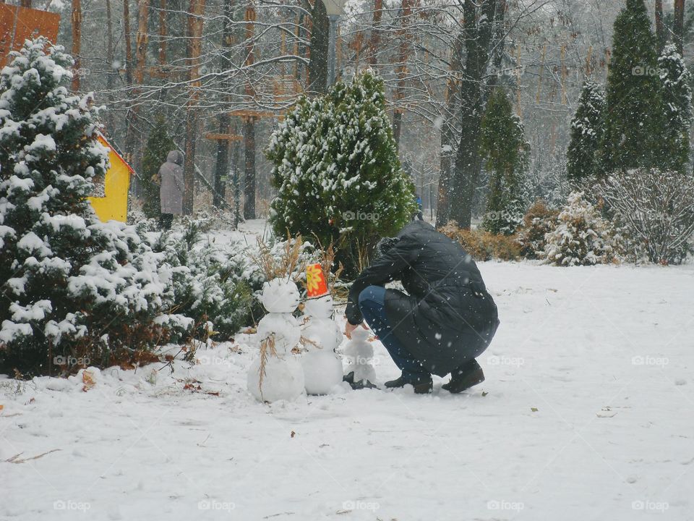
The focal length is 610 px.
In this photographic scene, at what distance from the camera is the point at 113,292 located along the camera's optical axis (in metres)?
4.18

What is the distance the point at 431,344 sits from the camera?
405cm

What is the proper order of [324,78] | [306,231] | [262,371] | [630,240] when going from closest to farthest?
[262,371]
[306,231]
[324,78]
[630,240]

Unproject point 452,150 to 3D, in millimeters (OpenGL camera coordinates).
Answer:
(3102, 3230, -18109)

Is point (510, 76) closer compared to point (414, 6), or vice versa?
point (414, 6)

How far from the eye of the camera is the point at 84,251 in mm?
4375

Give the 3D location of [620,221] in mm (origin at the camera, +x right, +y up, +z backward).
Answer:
(6054, 872, -13586)

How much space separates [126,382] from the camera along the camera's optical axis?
421 centimetres

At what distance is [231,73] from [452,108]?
8.44 m

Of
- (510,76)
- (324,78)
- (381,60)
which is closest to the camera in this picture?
(324,78)

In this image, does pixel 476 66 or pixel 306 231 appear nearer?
pixel 306 231

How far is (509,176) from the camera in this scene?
2089 centimetres

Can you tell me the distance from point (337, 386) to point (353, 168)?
414 cm

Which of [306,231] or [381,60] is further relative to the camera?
[381,60]

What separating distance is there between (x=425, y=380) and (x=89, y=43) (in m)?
35.9

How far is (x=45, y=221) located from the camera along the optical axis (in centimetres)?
410

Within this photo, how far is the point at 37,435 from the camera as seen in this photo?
3.12 metres

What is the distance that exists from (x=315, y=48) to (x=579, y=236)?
6.58m

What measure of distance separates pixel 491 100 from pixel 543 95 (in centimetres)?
3111

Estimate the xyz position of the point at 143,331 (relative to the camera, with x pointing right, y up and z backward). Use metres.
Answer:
(-1.49, -0.52, -4.50)

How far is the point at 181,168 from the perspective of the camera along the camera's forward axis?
14.8m

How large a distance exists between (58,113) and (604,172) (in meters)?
14.6

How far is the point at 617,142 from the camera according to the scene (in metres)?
15.7
